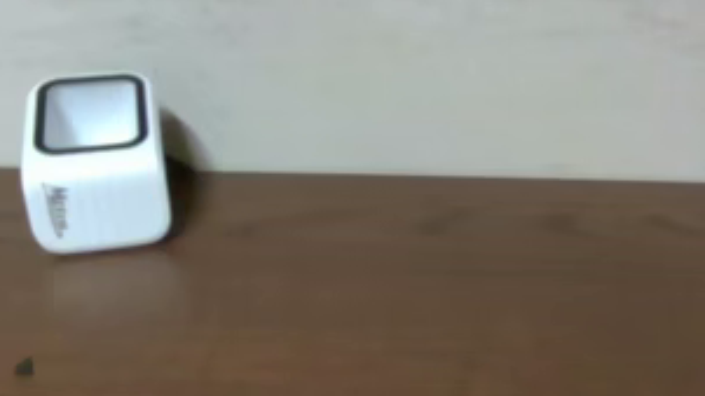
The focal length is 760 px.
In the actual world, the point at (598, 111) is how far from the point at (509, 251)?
15.3 cm
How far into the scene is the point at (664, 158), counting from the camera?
57.9 cm
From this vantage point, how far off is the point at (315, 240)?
51.6 cm
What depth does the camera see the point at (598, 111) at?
57.1 cm
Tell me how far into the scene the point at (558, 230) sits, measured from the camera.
51.7 cm
